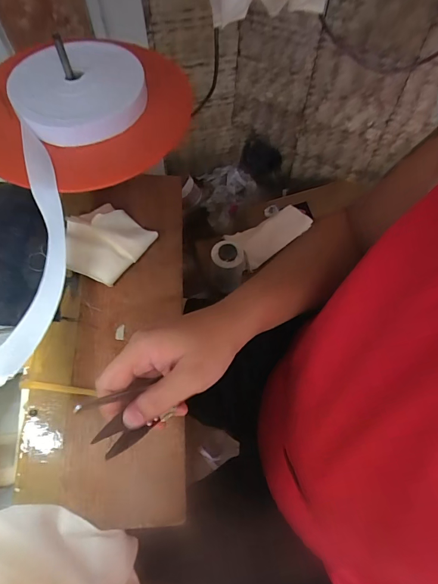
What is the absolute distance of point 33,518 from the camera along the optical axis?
294 millimetres

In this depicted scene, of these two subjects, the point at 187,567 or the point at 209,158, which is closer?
the point at 187,567

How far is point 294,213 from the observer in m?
0.777

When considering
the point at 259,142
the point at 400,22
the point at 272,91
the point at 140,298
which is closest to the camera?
the point at 140,298

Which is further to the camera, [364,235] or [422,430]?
[364,235]

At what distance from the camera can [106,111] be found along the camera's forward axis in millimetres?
375

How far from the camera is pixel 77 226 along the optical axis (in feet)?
1.396

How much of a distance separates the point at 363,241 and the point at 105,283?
11.02 inches

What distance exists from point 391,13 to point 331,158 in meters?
0.357

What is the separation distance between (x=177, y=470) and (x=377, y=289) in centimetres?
24.6

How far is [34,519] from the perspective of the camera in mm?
295

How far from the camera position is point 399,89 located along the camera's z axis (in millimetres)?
802

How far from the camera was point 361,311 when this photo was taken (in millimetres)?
292

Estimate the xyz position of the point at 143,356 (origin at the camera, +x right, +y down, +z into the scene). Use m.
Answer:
(-0.057, 0.049, 0.281)

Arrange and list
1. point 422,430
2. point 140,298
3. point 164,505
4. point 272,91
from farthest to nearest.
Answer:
point 272,91 → point 140,298 → point 164,505 → point 422,430

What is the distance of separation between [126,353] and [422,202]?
0.238 m

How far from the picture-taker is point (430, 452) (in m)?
0.221

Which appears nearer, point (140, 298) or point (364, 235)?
point (364, 235)

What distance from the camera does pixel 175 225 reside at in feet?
1.543

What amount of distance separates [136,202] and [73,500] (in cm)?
32.7

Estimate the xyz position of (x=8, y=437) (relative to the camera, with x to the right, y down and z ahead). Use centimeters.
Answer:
(-22.2, 15.2, 38.9)

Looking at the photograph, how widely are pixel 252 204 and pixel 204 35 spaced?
1.505 feet

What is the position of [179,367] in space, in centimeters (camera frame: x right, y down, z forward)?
(-3.1, 5.8, 28.4)
